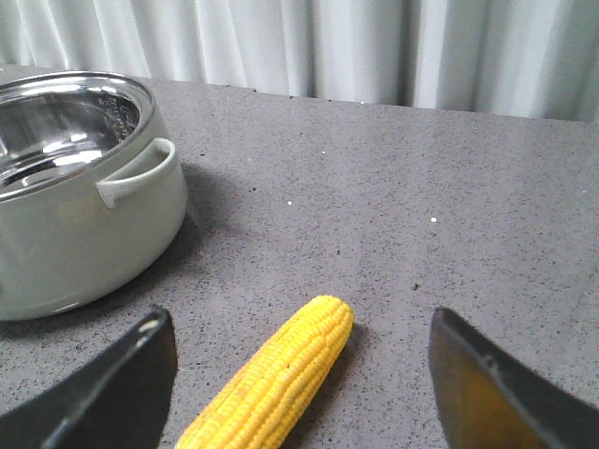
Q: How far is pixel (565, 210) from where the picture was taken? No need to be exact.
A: 45 centimetres
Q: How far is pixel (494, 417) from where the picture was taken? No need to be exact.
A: 8 centimetres
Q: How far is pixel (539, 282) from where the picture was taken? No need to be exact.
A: 39 centimetres
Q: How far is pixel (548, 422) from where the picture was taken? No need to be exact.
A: 7 centimetres
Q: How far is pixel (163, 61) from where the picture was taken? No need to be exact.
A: 79 centimetres
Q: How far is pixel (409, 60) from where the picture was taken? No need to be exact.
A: 64 centimetres
